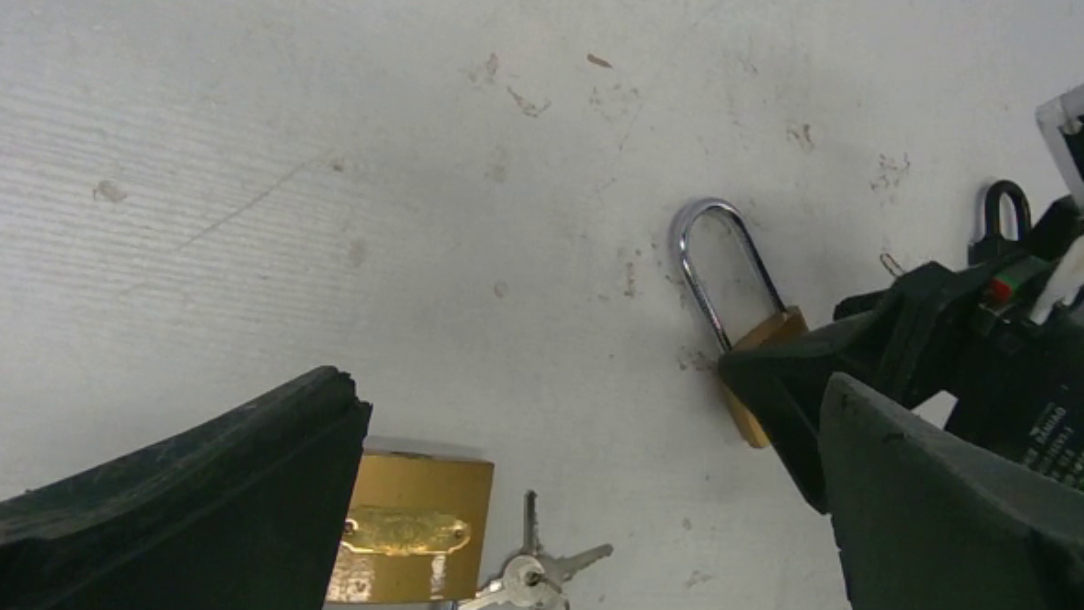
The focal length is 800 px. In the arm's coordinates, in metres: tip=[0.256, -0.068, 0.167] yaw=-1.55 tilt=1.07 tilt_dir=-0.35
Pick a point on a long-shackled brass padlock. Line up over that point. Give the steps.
Long-shackled brass padlock: at (699, 210)
Going straight down, the gripper lands at: (356, 366)
Gap right in the image ≈ 0.154 m
Gap up in the image ≈ 0.071 m
Image right, in the arm's axes = (cos(yaw), sin(yaw)) = (cos(-1.55), sin(-1.55)) = (0.021, -1.000)
Image up, in the arm's axes = (-sin(yaw), cos(yaw)) = (1.000, 0.021)
Move = gap right * image right + gap up * image up = 0.154 * (0.021, -1.000) + 0.071 * (1.000, 0.021) = (0.074, -0.153) m
New position = tip + move = (0.256, -0.068) + (0.074, -0.153) = (0.330, -0.221) m
Distance to move = sqrt(0.074^2 + (-0.153)^2) = 0.170 m
Lined up to begin with (within 0.02 m)? 0.170 >= 0.02, so no
